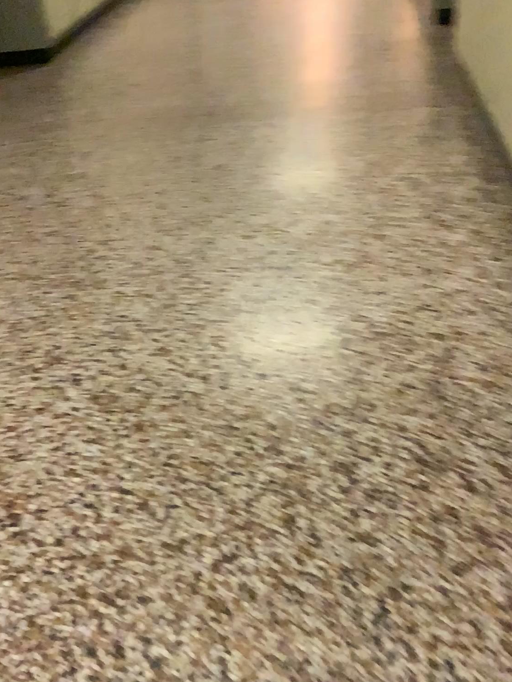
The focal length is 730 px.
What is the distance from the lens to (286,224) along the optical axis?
2787 mm

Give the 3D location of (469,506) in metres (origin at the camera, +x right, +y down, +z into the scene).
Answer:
(0.45, 0.35, 1.56)

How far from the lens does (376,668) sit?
1268 mm

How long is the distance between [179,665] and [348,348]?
1.04 meters

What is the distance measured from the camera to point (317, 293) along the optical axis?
2.35m

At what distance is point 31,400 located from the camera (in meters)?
2.00

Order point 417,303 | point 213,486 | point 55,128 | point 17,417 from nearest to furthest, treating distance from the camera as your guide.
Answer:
point 213,486
point 17,417
point 417,303
point 55,128

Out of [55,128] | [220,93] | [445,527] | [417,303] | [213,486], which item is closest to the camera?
[445,527]

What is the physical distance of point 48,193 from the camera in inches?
128

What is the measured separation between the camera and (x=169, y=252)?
2.67 metres

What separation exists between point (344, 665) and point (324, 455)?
541 millimetres

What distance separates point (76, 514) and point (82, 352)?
652mm

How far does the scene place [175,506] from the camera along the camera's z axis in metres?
1.64

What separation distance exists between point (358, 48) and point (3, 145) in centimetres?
241

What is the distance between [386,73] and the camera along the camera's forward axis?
436cm

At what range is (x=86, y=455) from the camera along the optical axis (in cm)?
181

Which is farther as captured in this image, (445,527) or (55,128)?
(55,128)

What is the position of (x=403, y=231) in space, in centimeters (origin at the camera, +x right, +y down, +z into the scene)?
(53, -39, 265)

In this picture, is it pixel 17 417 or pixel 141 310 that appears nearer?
pixel 17 417

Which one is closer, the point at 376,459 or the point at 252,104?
the point at 376,459

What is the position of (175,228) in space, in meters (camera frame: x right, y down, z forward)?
(-0.31, -0.43, 2.83)

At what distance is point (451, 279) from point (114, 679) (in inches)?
62.3

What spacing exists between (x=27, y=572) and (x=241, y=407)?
0.67 metres
